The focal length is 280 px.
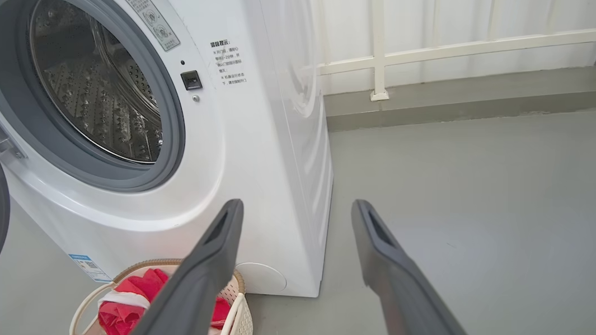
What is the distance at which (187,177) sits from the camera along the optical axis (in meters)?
0.455

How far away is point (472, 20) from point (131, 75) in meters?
1.295

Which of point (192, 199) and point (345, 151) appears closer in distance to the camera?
point (192, 199)

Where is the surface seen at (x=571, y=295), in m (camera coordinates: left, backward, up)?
(-0.523, -0.507, -0.244)

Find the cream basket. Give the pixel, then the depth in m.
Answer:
(235,320), 0.427 m

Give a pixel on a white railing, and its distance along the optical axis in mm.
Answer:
[433,46], 1243 mm

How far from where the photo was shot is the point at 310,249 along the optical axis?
1.684ft

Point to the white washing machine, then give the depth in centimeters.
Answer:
[266, 146], 37.2 centimeters

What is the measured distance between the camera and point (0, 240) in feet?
1.520

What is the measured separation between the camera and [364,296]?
0.583 m

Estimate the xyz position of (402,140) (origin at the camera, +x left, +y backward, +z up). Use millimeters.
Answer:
(-406, -1106, 108)

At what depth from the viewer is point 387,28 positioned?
1.251 metres

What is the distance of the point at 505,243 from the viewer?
0.633m

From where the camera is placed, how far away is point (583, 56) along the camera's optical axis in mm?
1180

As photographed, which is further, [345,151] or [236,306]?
[345,151]

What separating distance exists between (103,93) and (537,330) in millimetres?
1127

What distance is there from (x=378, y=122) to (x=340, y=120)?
0.535 feet

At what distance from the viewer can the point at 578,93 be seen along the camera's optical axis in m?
1.019

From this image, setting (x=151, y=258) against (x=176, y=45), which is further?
(x=151, y=258)

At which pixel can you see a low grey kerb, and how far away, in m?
[462, 97], 1.152 m

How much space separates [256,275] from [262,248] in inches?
3.72
